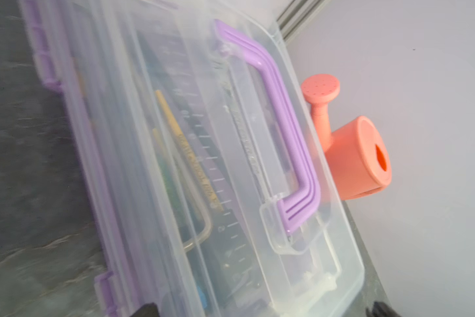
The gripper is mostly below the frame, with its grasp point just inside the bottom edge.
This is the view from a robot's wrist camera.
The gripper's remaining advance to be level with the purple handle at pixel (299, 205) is 5.8 centimeters.
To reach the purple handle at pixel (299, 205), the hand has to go right.
